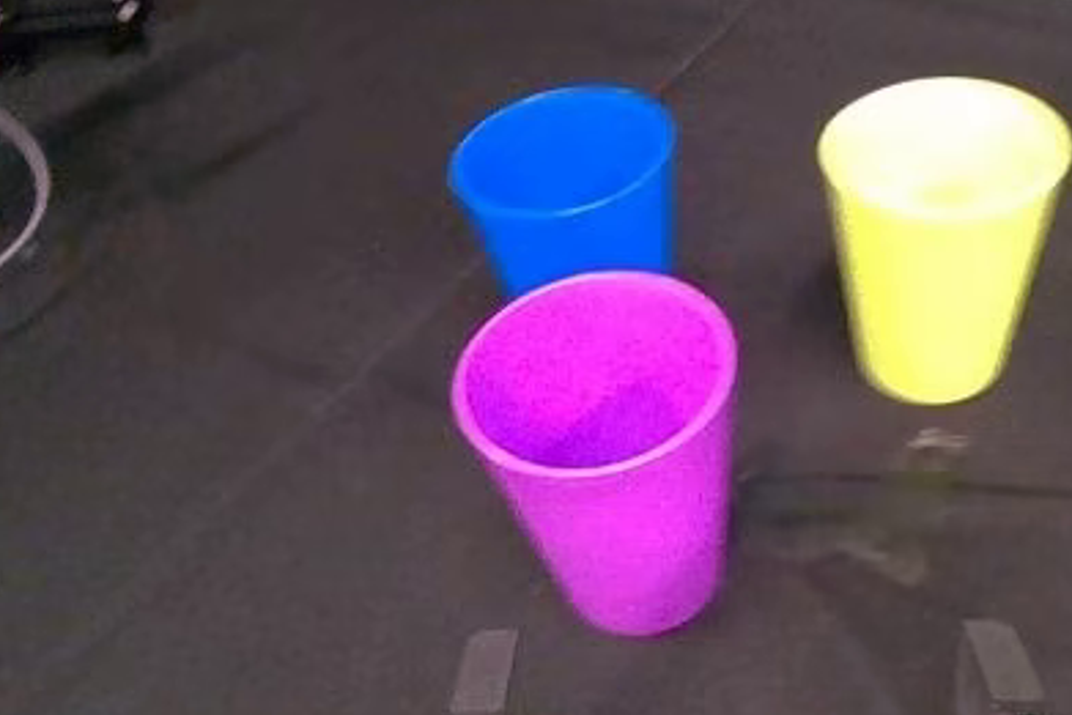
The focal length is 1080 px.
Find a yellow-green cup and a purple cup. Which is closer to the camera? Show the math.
Yellow-green cup: at (944, 171), depth ≈ 32.5 cm
Purple cup: at (596, 390), depth ≈ 28.8 cm
Depths: 28.8 < 32.5
Answer: purple cup
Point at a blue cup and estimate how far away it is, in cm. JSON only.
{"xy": [560, 179], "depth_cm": 35.3}
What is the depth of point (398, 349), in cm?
38.0
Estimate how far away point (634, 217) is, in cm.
30.4
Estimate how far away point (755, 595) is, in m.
0.292
